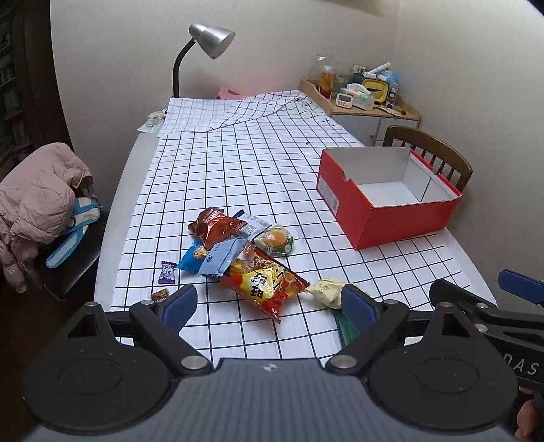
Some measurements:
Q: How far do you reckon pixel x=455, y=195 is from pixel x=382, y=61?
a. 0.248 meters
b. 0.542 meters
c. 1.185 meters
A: c.
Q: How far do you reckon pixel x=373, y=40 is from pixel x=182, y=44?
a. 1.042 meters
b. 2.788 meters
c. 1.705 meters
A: a.
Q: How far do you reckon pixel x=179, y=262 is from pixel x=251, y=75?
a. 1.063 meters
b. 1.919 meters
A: a.
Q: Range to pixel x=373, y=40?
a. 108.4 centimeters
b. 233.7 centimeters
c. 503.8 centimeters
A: a.
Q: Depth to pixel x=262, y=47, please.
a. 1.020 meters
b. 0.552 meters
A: a.
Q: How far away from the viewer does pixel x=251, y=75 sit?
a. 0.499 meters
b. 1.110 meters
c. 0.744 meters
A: b.
